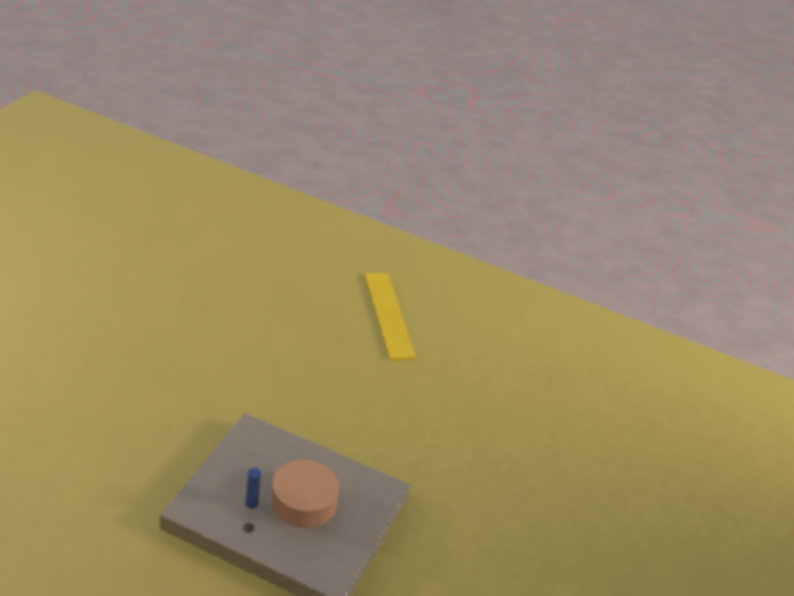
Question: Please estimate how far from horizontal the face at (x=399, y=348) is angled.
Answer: 1 degree

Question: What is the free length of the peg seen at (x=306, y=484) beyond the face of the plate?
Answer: 2 centimeters

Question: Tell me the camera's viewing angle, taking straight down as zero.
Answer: 53 degrees

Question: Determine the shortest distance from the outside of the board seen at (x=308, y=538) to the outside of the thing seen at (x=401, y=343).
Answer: 14 centimeters

